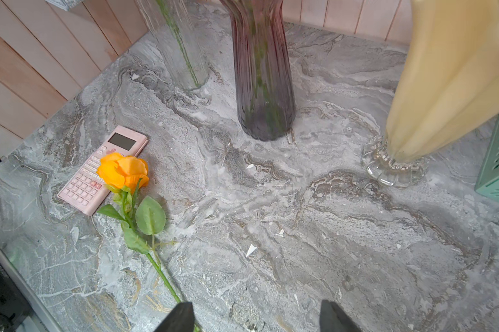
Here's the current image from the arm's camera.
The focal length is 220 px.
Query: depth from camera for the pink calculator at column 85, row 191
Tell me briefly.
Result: The camera sees the pink calculator at column 85, row 191 at a depth of 377 millimeters.
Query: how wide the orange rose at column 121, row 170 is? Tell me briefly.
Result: Measured across, the orange rose at column 121, row 170 comes to 49 millimeters.
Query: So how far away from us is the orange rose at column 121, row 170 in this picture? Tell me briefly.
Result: Along the camera's viewing axis, the orange rose at column 121, row 170 is 338 millimeters out.
